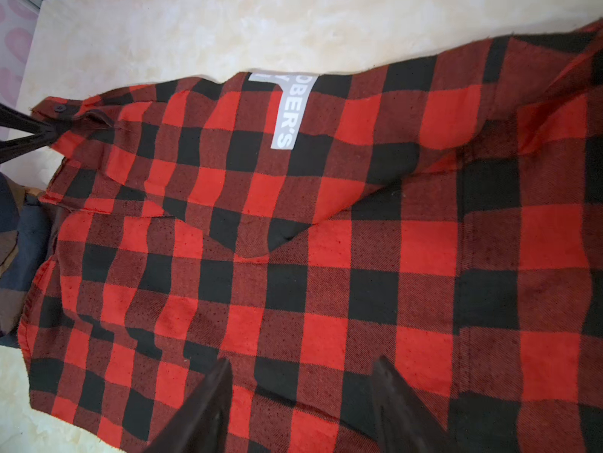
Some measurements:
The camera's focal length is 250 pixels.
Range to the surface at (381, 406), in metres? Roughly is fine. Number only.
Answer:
0.08
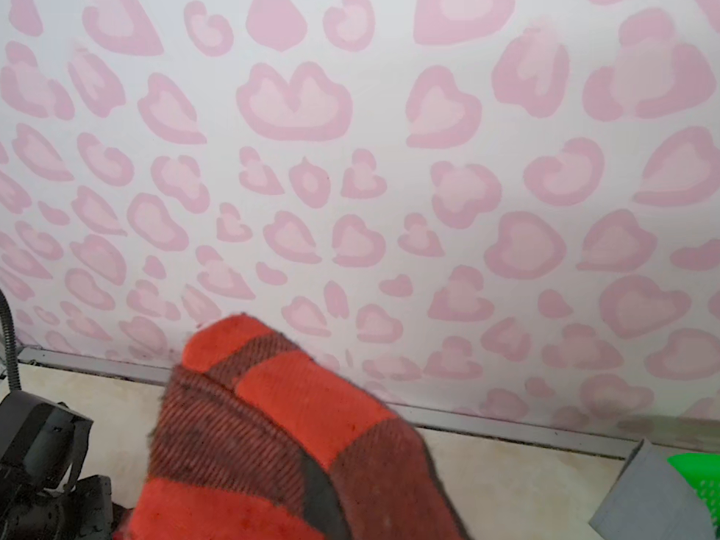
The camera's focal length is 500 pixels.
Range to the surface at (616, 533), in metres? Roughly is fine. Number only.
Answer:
0.38
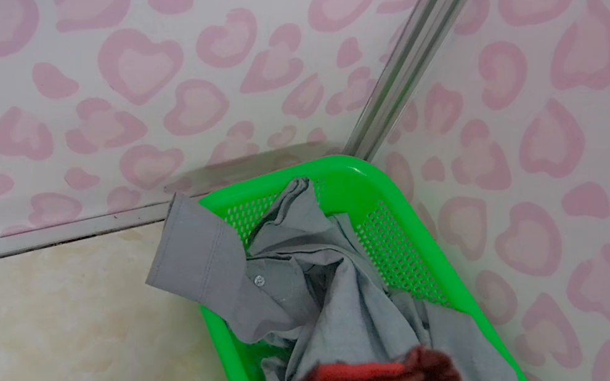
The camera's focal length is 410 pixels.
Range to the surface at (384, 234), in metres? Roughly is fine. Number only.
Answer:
0.51
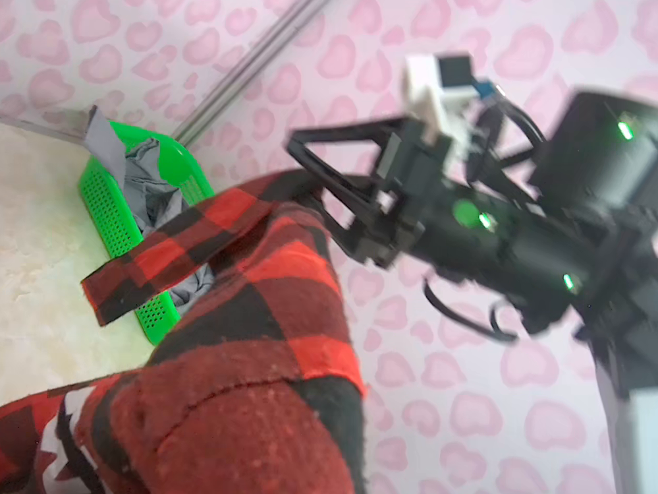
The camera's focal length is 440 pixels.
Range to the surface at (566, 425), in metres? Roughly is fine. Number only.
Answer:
0.68
